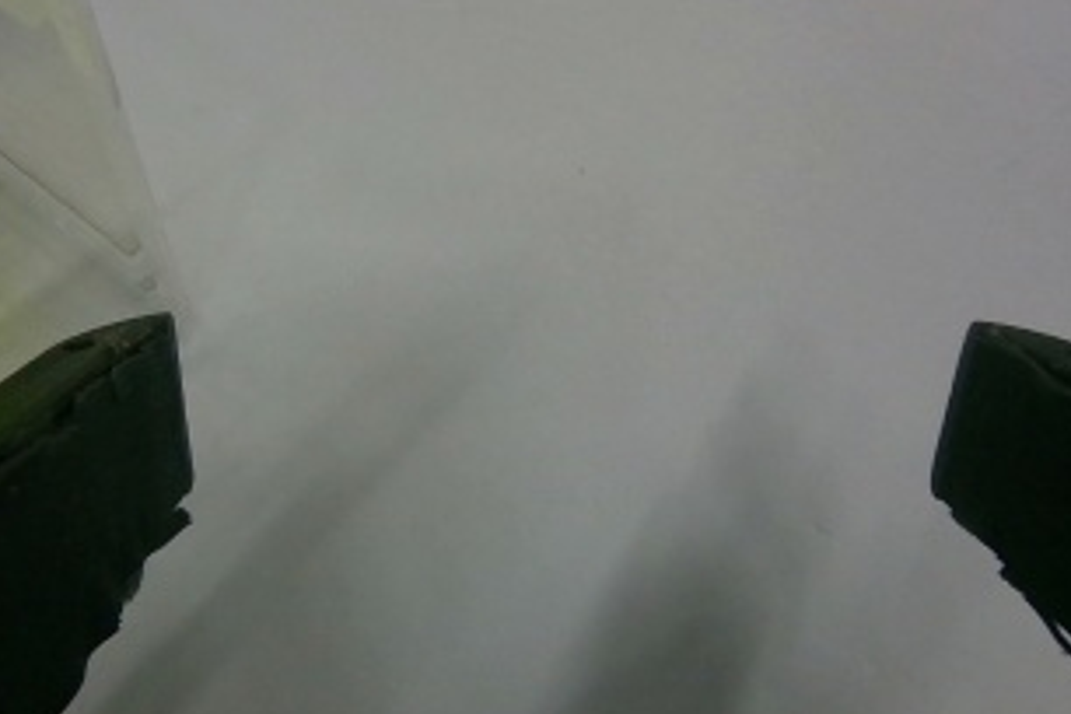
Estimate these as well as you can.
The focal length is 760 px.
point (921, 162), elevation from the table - 0 inches
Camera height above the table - 4 inches
